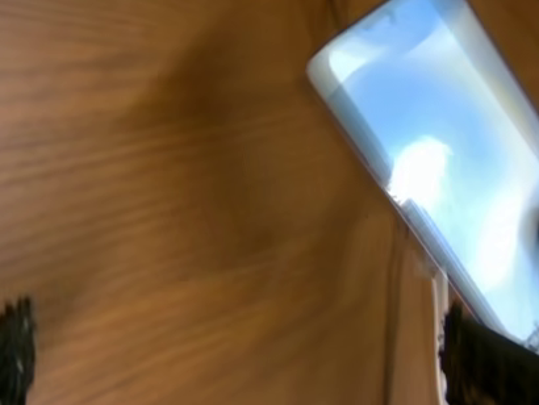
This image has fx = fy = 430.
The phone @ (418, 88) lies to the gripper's right.
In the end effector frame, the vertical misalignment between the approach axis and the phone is three centimetres up.
